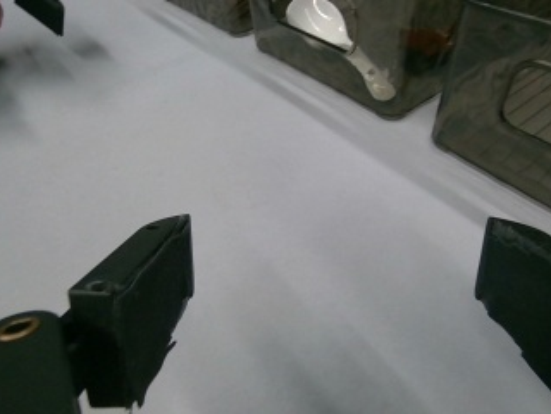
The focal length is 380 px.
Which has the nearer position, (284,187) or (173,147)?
(284,187)

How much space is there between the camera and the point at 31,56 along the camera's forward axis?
1.142 feet

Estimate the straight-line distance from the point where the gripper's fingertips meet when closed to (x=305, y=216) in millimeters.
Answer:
70

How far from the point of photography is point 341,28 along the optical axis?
0.284 metres

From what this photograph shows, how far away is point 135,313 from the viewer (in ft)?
0.223

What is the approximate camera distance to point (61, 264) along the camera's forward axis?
181 mm

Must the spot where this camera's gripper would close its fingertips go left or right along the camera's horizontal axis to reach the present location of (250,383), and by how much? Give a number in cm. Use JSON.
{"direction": "left", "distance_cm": 2.4}

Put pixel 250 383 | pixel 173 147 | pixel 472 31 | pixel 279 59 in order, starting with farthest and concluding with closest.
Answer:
pixel 279 59 → pixel 173 147 → pixel 472 31 → pixel 250 383

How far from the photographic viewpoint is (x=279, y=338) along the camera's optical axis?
0.142 metres

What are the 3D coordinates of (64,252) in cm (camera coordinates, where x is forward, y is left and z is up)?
(18.6, 10.1, -2.2)

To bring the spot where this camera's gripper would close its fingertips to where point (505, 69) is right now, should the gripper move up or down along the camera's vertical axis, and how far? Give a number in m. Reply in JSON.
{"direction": "up", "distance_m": 0.064}

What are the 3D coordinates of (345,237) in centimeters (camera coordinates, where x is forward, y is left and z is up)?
(17.0, -3.2, -1.4)

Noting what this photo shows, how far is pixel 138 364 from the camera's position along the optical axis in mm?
70

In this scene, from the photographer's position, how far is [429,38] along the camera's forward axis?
0.641 feet

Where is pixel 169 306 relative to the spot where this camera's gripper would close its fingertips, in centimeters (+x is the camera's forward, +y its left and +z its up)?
(-2.9, 3.8, -1.5)

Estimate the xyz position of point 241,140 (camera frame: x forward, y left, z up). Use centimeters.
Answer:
(22.8, 2.0, 4.0)

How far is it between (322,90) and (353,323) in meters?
0.166

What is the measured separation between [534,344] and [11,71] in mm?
405

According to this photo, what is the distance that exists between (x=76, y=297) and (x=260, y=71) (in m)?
0.248

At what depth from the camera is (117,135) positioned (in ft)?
0.812

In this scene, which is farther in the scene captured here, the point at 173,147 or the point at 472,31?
the point at 173,147

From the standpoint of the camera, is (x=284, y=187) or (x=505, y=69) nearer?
(x=505, y=69)

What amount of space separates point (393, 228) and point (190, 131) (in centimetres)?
14.1

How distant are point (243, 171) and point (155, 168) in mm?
53

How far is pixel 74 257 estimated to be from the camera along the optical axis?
0.183 m

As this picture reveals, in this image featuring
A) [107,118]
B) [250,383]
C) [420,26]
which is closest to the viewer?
[250,383]

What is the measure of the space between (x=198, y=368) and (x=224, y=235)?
0.202ft
